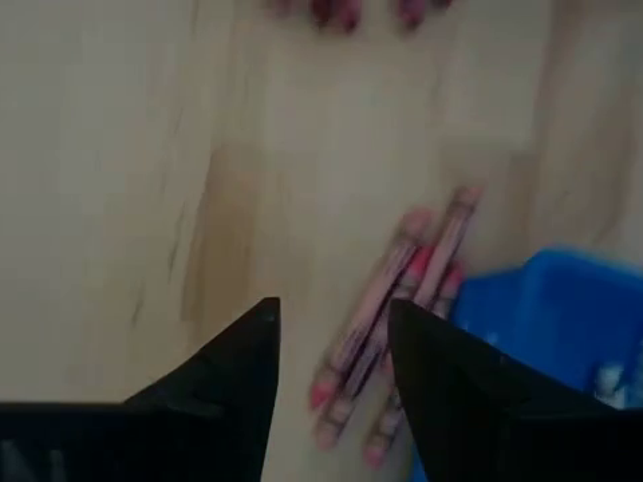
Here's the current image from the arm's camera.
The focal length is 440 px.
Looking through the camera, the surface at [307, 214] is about 0.174 meters away.
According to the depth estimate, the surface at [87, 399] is 0.159 meters from the camera.
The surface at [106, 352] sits 0.160 meters from the camera.
